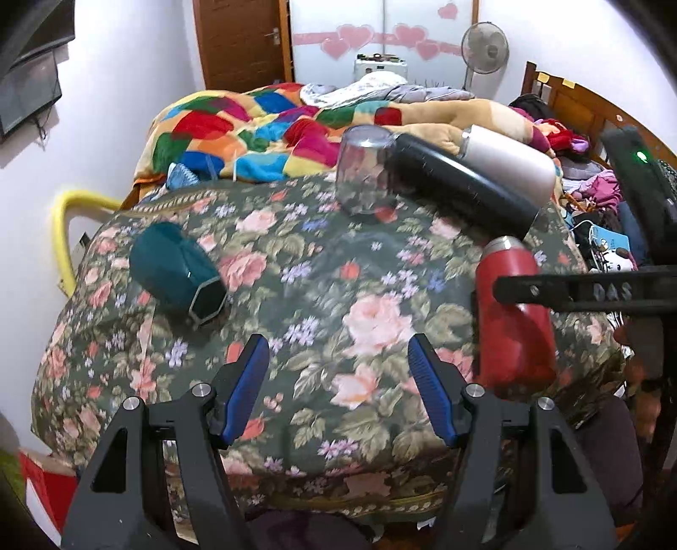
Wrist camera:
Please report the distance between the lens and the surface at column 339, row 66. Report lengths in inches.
About 62.0 inches from the camera.
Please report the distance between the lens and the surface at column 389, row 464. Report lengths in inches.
About 5.8 inches from the camera.
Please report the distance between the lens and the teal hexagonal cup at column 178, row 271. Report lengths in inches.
About 7.0 inches from the camera.
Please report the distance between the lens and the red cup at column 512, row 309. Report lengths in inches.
About 5.9 inches from the camera.
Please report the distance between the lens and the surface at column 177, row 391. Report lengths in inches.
About 6.8 inches from the camera.
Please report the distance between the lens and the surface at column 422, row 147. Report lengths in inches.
About 10.7 inches from the camera.
